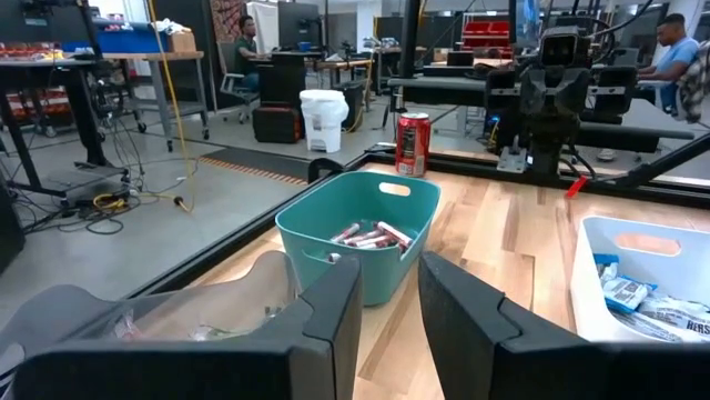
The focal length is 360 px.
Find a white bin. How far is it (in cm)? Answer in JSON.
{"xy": [324, 106], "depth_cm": 384.4}
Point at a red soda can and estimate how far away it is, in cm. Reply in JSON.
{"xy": [415, 123], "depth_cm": 68.8}
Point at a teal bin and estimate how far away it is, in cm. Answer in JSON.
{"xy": [356, 199], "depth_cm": 52.8}
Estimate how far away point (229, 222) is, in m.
2.480
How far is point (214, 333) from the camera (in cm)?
31.1
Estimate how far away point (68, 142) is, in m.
4.034
